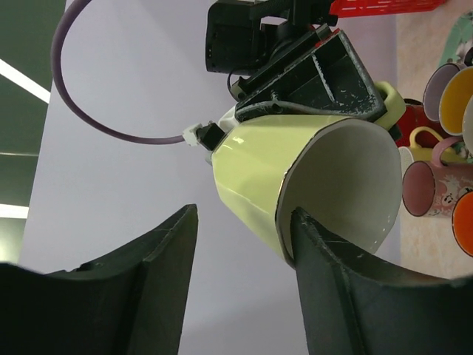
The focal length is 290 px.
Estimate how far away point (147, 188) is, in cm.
73.6
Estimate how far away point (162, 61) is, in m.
0.79
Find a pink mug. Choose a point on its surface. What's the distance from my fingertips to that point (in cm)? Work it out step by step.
Where the fingertips would meet: at (242, 215), depth ~ 14.9 cm
Pink mug: at (434, 184), depth ~ 40.5 cm
Ahead = object depth - fingertip depth = 40.5 - 14.9 = 25.6 cm
Right of the fingertips ~ 27.4 cm
Down from the fingertips ~ -1.0 cm
Distance = sqrt(ahead**2 + right**2 + down**2) = sqrt(25.6**2 + 27.4**2 + (-1.0)**2) = 37.5 cm
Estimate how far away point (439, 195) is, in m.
0.40
